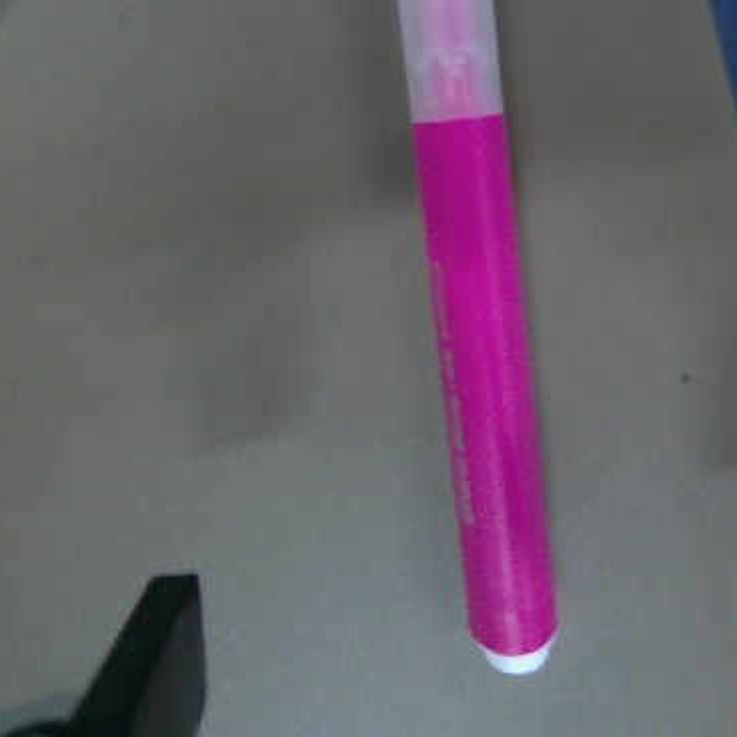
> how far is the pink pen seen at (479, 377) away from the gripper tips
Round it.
0.04 m
